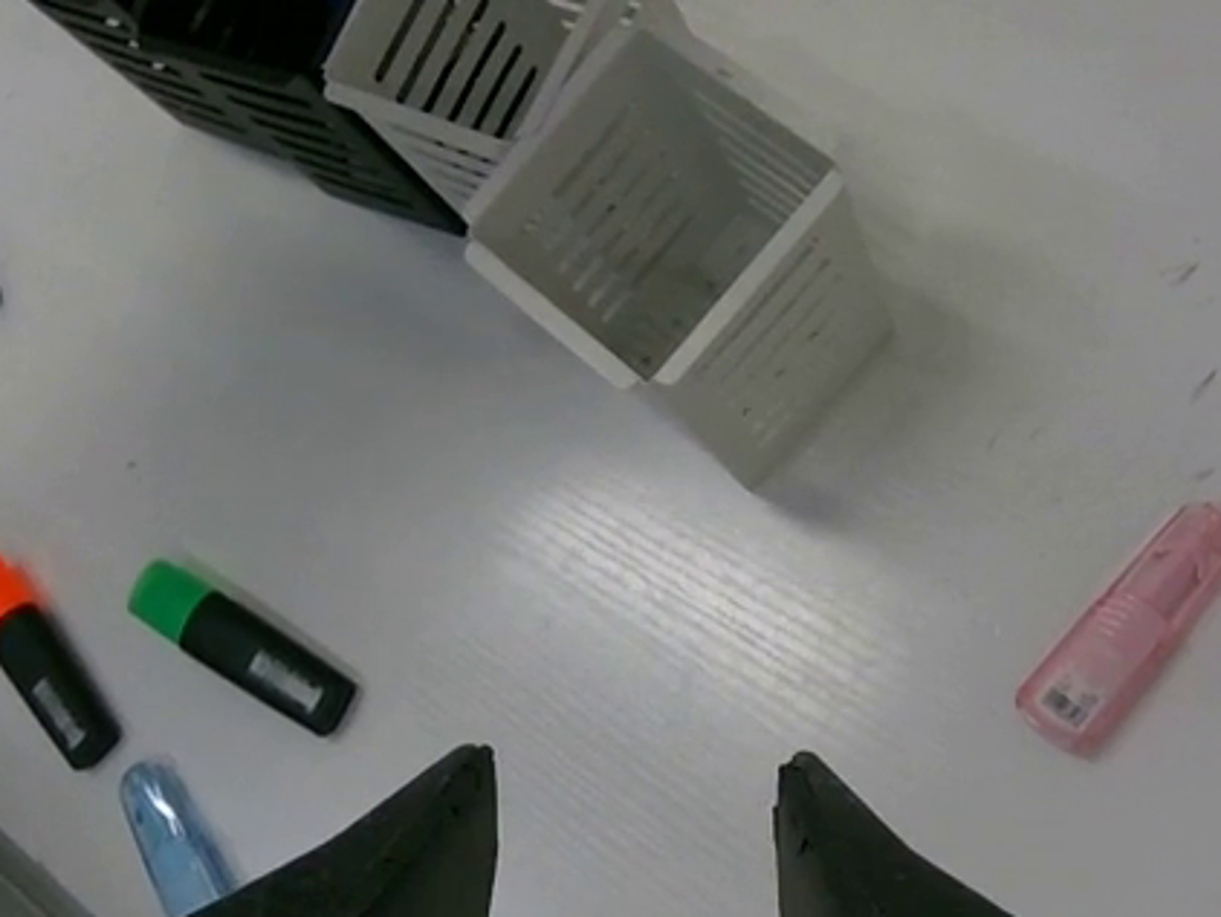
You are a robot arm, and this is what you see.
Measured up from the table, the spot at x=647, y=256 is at 2.9 centimeters.
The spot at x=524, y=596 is 0.0 centimeters above the table.
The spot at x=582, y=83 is 10.6 centimeters above the table.
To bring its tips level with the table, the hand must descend 22.6 centimeters.
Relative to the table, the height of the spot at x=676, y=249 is 2.0 centimeters.
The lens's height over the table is 36.7 centimeters.
